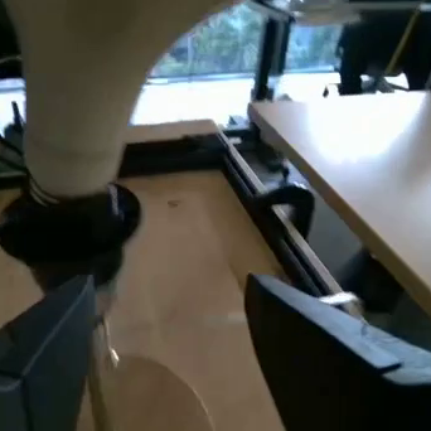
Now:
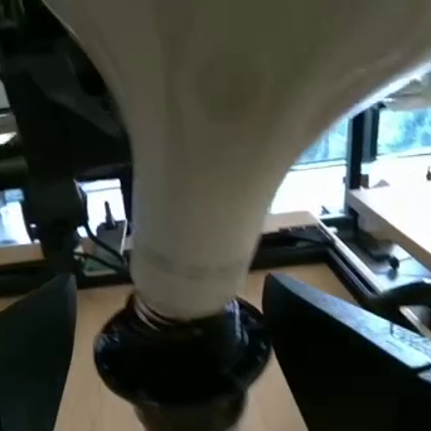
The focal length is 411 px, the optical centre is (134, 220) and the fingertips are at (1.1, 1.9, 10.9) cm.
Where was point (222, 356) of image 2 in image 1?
[101, 225]
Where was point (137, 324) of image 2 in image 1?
[33, 204]
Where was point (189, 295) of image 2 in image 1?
[71, 177]
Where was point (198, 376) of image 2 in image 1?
[82, 247]
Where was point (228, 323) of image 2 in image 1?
[106, 202]
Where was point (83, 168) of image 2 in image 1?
out of view
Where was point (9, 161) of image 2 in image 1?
out of view
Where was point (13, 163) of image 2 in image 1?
out of view
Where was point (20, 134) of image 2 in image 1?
out of view
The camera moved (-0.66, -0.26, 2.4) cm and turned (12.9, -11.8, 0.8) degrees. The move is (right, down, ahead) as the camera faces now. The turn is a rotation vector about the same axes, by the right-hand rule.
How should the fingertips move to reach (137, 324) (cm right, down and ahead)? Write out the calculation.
Same point in image 1: (33, 204)
Lens distortion: small
With the camera's turn undone = (33, 204) rotated by (-12.9, 11.8, -0.8) degrees = (119, 298)
Parallax in y = 298 - 324 = -26 px
Pixels from centre = 298 - 220 = 78 px
Depth = (focal length · move down - pixels from centre · move ahead) / parallax = (411 · (-0.26) - 78 · 2.4) / (-26) = (-106.86 - 187.2) / (-26) = -294.06 / (-26) = 11.3 cm
Right of the camera = (x - centre x) · depth / focal length = (137 - 134) · 11.3 / 411 = 0.1 cm
Down from the camera = (y - centre y) · depth / focal length = (324 - 220) · 11.3 / 411 = 2.9 cm
Offset = (right, down, depth) - fingertips = (0.1, 2.9, 11.3) - (1.1, 1.9, 10.9) = (-1.0, 1.0, 0.4) cm
Would closing now pinch that exact spot? maybe
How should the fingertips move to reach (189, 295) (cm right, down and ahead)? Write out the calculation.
Same point in image 1: (71, 177)
Lens distortion: small
With the camera's turn undone = (71, 177) rotated by (-12.9, 11.8, -0.8) degrees = (157, 271)
Parallax in x = 157 - 189 = -32 px
Pixels from centre = 157 - 134 = 23 px
Depth = (focal length · move right - pixels from centre · move ahead) / parallax = (411 · (-0.66) - 23 · 2.4) / (-32) = (-271.26 - 55.2) / (-32) = -326.46 / (-32) = 10.2 cm
Right of the camera = (x - centre x) · depth / focal length = (189 - 134) · 10.2 / 411 = 1.4 cm
Down from the camera = (y - centre y) · depth / focal length = (295 - 220) · 10.2 / 411 = 1.9 cm
Offset = (right, down, depth) - fingertips = (1.4, 1.9, 10.2) - (1.1, 1.9, 10.9) = (0.3, 0.0, -0.7) cm
Would closing now pinch that exact spot? yes
